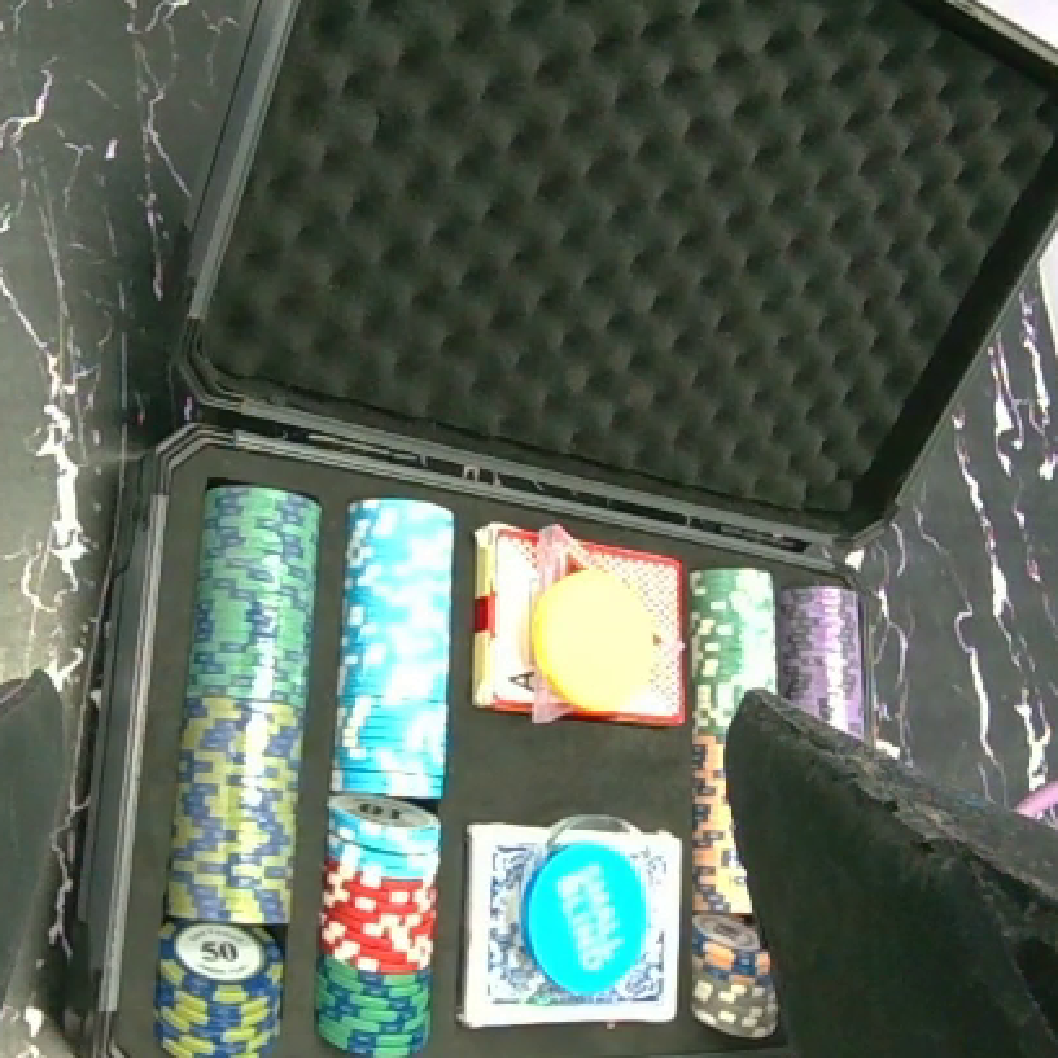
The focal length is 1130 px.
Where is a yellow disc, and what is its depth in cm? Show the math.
Position in the image: (595, 639)
Edges: (595, 569), (595, 714)
Span in pixels = 714 - 569 = 145 px
True span ≈ 5.2 cm
Distance from the camera = focal length * true span / span in pixels = 1130 * 5.2 / 145 = 40.5 cm
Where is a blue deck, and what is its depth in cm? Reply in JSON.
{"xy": [499, 960], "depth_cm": 37.7}
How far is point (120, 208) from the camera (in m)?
0.42
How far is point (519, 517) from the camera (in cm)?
42.1
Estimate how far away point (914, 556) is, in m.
0.61
